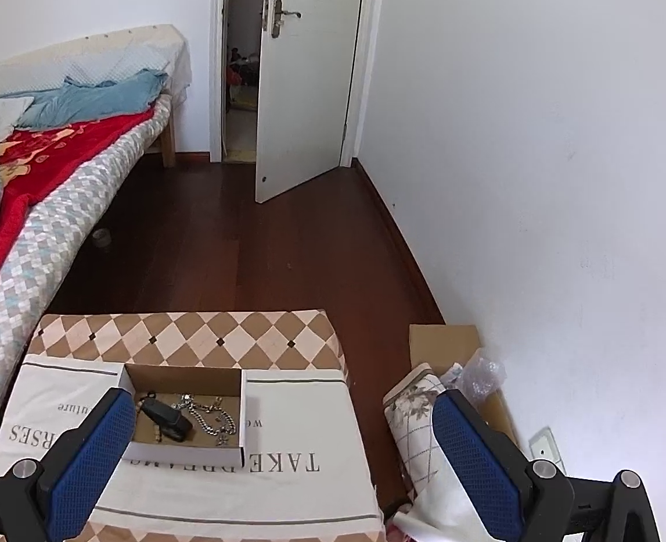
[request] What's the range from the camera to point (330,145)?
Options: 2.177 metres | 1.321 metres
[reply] 2.177 metres
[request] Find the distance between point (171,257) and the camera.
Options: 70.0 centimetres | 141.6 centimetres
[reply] 141.6 centimetres
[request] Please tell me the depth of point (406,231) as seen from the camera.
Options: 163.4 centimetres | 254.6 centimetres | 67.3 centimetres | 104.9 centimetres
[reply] 163.4 centimetres
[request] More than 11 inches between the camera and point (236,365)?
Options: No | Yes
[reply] Yes
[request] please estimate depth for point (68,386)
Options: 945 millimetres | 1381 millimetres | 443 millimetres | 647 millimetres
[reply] 443 millimetres
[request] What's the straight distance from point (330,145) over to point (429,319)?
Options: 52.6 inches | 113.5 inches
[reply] 52.6 inches
